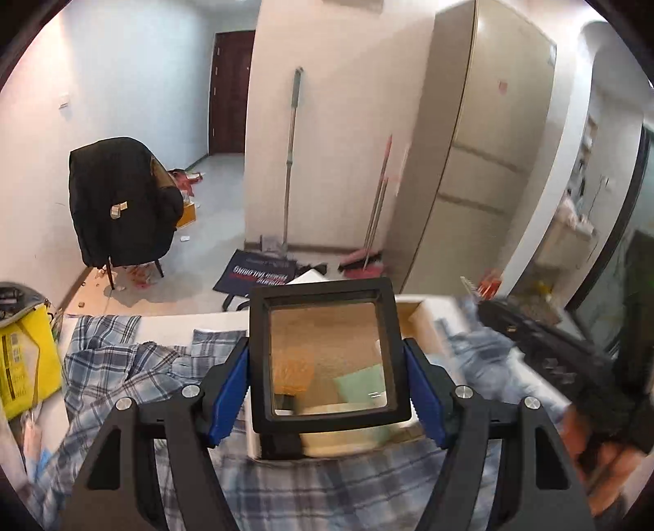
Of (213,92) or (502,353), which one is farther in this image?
(213,92)

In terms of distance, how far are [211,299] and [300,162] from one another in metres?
0.930

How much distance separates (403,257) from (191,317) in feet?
4.097

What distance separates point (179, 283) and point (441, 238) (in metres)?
1.512

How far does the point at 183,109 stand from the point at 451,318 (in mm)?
3533

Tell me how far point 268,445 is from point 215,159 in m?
4.153

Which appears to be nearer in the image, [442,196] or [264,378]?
[264,378]

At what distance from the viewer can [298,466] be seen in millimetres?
191

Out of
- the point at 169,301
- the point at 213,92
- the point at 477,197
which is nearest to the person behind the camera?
the point at 477,197

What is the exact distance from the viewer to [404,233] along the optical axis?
1391 millimetres

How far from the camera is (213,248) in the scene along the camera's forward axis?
5.542 ft

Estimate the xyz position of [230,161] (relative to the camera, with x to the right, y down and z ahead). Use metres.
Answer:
(-1.471, -1.607, 3.415)

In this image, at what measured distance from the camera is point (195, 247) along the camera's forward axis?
1.667 metres

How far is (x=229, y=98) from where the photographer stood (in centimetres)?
305.9

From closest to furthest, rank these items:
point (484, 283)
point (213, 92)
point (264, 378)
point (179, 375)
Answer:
point (264, 378) → point (179, 375) → point (484, 283) → point (213, 92)

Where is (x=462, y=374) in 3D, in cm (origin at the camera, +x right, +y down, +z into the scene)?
(18.6, 14.8, 28.6)

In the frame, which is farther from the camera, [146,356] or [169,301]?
[169,301]

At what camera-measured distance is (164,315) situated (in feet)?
3.788

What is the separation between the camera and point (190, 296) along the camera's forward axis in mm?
1298

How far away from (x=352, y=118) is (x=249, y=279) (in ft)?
3.597

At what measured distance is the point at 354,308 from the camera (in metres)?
0.120

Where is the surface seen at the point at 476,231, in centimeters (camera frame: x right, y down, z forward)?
(77.4, -18.5, 113.0)

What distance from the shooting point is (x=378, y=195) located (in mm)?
1269
